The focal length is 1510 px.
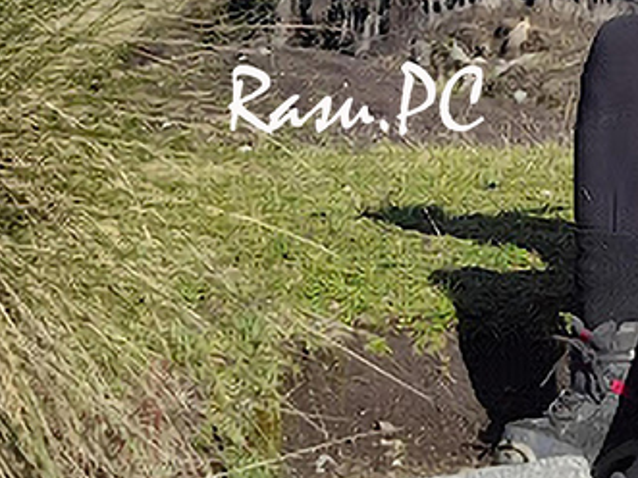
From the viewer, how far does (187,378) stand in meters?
2.39

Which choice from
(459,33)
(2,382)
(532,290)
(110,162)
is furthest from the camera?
(459,33)

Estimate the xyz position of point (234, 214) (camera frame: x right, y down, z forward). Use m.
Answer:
(-0.13, -0.04, 2.38)

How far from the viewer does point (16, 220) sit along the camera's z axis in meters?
2.17

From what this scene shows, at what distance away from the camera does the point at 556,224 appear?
164 inches

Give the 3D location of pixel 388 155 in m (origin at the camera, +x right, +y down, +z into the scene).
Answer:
(0.26, -0.31, 5.62)

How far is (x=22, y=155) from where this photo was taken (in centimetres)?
216

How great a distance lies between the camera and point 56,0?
234 cm

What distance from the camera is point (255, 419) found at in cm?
260

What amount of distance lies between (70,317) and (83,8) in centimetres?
54

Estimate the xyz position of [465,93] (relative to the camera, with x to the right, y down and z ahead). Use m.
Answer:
(0.88, -0.87, 9.05)

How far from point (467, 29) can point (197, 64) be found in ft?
26.0

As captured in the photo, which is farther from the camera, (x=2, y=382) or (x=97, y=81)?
(x=97, y=81)

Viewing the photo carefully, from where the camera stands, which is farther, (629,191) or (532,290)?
(532,290)

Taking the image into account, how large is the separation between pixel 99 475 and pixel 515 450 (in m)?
0.93

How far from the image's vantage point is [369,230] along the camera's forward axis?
384 cm

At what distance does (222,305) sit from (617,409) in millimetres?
770

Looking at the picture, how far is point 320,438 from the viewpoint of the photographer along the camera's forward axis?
2972mm

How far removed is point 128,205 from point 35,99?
227 millimetres

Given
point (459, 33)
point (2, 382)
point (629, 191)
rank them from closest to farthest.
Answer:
point (2, 382), point (629, 191), point (459, 33)

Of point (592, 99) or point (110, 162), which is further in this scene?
point (592, 99)

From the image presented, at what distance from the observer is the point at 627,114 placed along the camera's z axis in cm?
278

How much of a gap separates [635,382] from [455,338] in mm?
550
